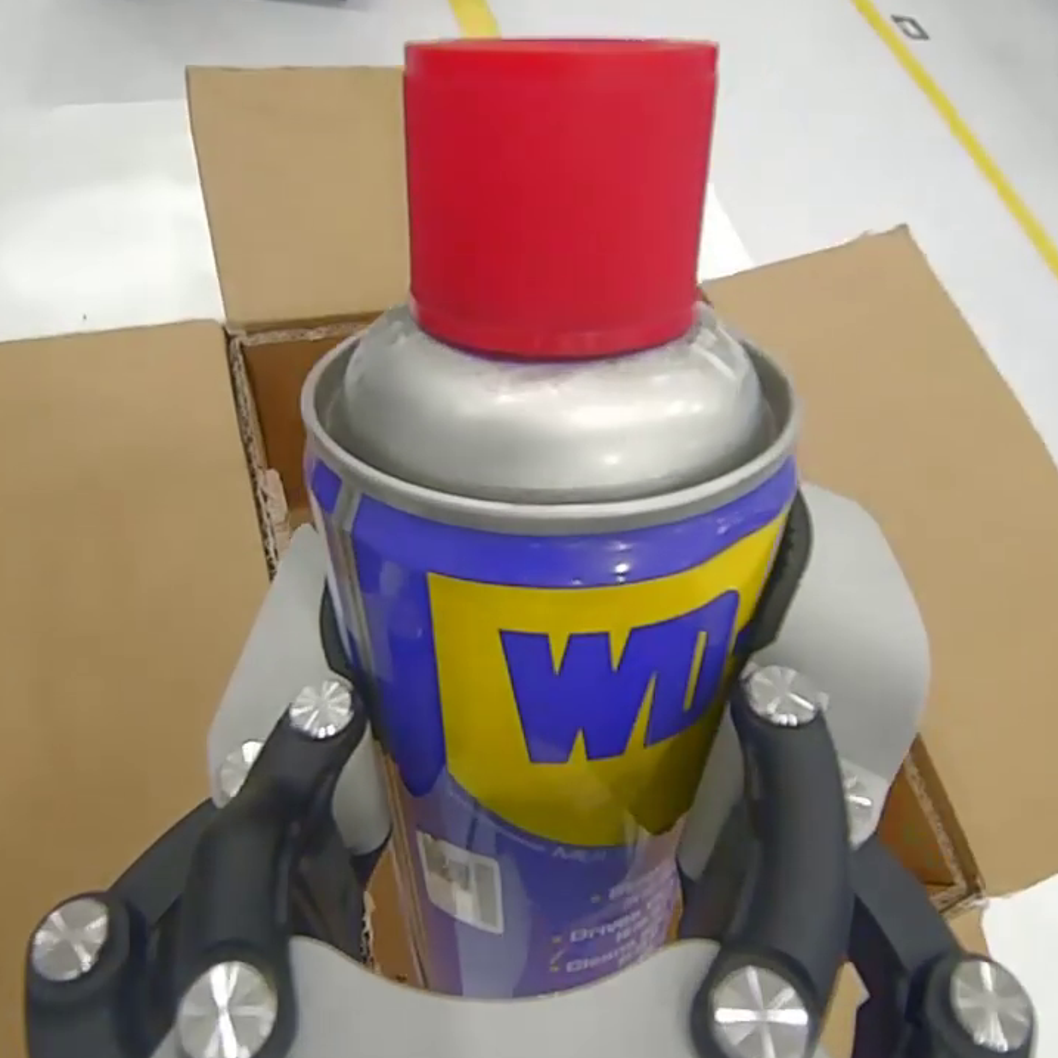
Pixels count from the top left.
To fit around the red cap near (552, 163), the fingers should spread 31 millimeters.
